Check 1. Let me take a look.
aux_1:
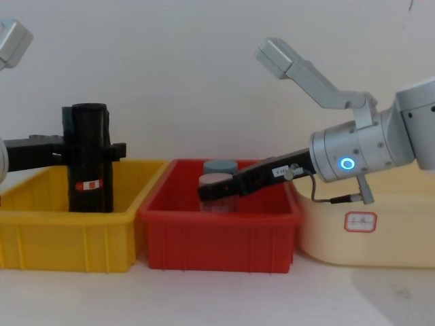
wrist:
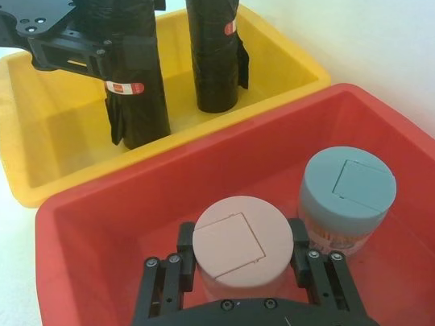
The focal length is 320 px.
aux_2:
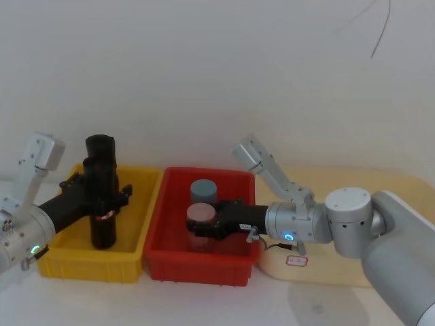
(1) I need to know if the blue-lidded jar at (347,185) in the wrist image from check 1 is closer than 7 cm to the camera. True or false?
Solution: false
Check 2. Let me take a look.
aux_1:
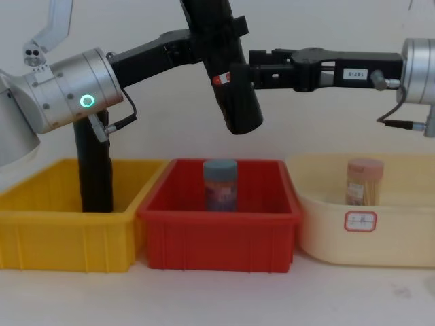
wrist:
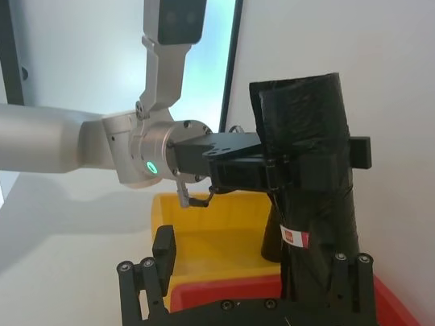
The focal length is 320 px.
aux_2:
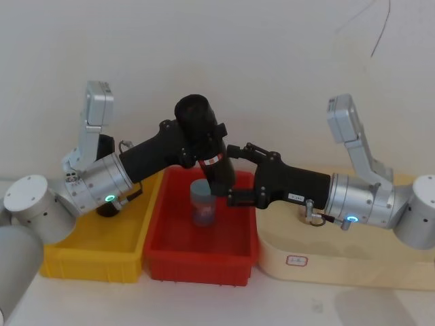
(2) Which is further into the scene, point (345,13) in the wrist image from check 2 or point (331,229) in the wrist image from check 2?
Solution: point (345,13) in the wrist image from check 2
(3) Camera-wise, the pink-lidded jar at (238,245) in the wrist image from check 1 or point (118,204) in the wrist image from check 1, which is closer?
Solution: the pink-lidded jar at (238,245) in the wrist image from check 1
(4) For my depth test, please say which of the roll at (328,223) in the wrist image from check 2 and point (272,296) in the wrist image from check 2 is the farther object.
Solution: point (272,296) in the wrist image from check 2
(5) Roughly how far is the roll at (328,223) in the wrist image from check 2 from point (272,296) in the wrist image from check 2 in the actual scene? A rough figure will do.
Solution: 20 cm
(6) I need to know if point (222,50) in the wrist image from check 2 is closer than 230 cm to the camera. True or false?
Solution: true
